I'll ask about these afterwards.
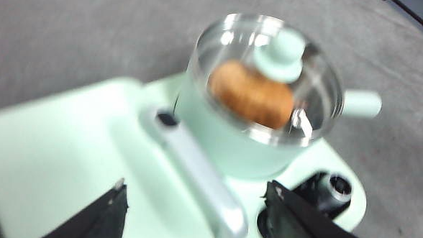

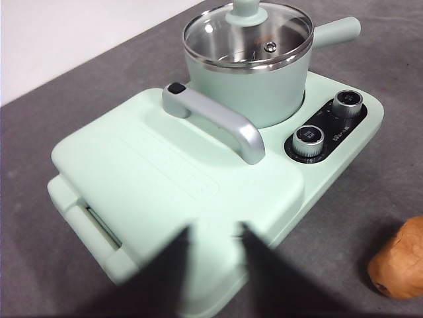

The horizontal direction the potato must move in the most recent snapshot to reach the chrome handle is left.
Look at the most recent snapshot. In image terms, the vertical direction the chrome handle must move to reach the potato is down.
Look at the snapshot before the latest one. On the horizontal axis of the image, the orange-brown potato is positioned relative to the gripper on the right.
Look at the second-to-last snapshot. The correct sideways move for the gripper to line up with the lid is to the right.
